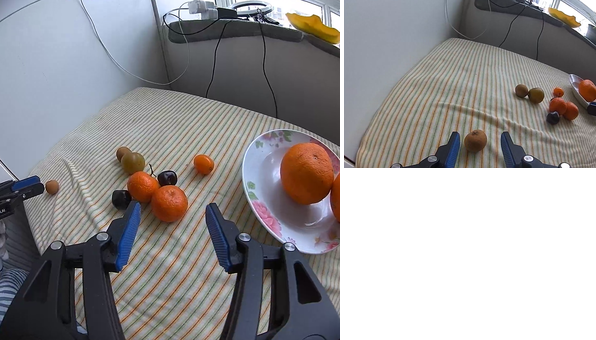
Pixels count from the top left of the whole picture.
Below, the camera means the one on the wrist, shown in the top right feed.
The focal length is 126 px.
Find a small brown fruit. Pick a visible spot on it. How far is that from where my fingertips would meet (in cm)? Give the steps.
Where the fingertips would meet: pixel (480, 135), depth ≈ 13.1 cm
Small brown fruit: pixel (475, 140), depth ≈ 13.5 cm
Ahead = object depth − fingertip depth = 13.5 − 13.1 = 0.4 cm
Right of the fingertips ≈ -0.5 cm
Down from the fingertips ≈ 0.8 cm
Total distance = √(ahead² + right² + down²) = √(0.4² + (-0.5)² + 0.8²) = 1.0 cm
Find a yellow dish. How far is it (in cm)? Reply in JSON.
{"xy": [564, 17], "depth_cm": 40.2}
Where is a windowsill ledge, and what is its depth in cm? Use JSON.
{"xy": [524, 8], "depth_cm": 40.3}
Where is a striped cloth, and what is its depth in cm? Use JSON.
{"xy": [442, 89], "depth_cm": 21.2}
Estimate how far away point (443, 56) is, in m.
0.30
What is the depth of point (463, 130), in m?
0.16
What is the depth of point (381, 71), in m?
0.15
